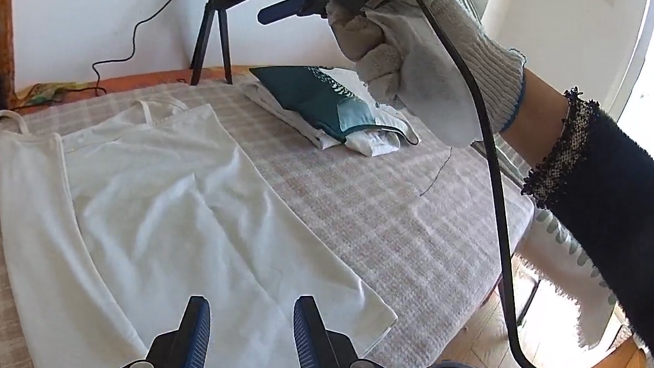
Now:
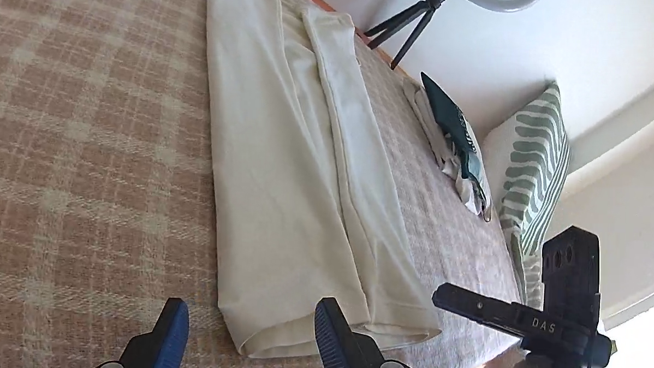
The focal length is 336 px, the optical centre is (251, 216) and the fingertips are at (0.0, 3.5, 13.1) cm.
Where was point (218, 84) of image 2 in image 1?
[19, 309]
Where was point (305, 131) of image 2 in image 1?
[103, 287]
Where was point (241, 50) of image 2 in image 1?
[27, 254]
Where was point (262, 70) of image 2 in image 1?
[50, 258]
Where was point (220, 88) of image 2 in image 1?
[21, 311]
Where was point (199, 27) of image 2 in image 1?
[1, 251]
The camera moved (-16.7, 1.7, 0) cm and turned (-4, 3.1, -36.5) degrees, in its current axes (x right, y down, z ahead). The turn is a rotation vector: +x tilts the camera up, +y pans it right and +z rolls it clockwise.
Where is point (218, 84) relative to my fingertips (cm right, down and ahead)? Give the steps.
Same point in image 1: (19, 309)
Lens distortion: too large to triangulate
Estimated depth ≈ 19.6 cm
Right of the camera ≈ -2.1 cm
Down from the camera ≈ -8.1 cm
From the fingertips = (right, down, depth) − fingertips = (-2.1, -8.1, 19.6) − (0.0, 3.5, 13.1) = (-2.1, -11.6, 6.5) cm
Would the fingertips close on that exact spot? no
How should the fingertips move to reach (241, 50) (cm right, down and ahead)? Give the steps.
Same point in image 1: (27, 254)
Lens distortion: too large to triangulate
Estimated depth ≈ 23.1 cm
Right of the camera ≈ -0.8 cm
Down from the camera ≈ -12.5 cm
From the fingertips = (right, down, depth) − fingertips = (-0.8, -12.5, 23.1) − (0.0, 3.5, 13.1) = (-0.8, -16.0, 10.0) cm
Would the fingertips close on that exact spot? no
